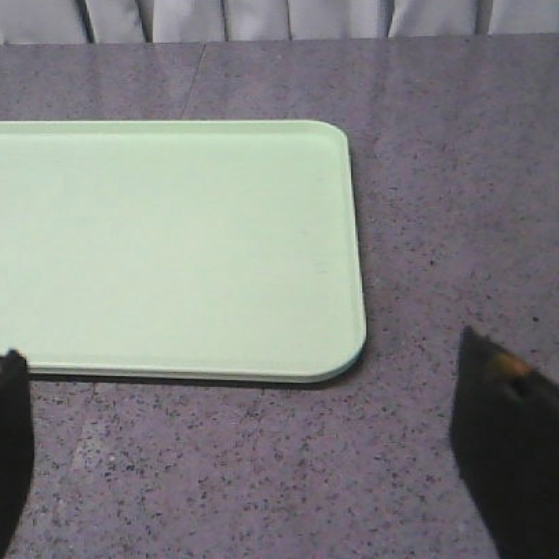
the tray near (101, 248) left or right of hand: left
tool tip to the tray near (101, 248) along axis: 30 centimeters
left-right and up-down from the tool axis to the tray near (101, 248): left by 8 centimeters; down by 10 centimeters
